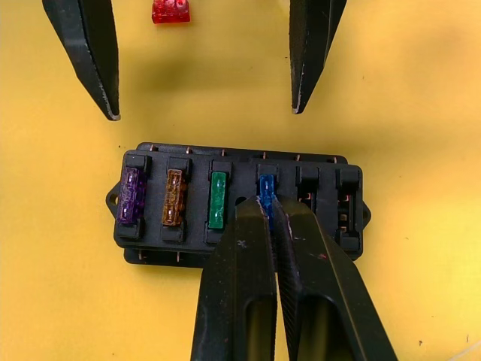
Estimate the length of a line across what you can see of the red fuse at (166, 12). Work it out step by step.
Physical span ≈ 1.8 cm
Edge pixels: (152, 12), (189, 12)
Apparent span = 189 - 152 = 37 px
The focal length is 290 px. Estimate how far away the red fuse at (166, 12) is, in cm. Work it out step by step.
Distance = focal length * physical span / apparent span = 290 * 1.8 / 37 = 14.1 cm
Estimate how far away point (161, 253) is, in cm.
12.1
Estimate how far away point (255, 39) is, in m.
0.15
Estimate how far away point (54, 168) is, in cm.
13.5
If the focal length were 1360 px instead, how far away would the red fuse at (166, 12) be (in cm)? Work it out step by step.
Distance = focal length * physical span / apparent span = 1360 * 1.8 / 37 = 66.2 cm
